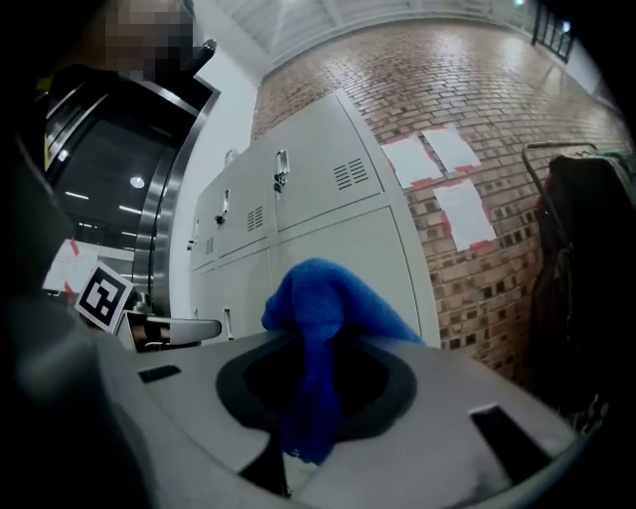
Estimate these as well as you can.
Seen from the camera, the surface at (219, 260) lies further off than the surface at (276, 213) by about 10.2 cm.
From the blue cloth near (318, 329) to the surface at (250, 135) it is 200.9 cm.
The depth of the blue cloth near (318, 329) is 8.7 cm.
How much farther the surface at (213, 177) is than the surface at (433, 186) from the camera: 29.9 cm.
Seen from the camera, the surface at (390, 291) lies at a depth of 23.7 cm.
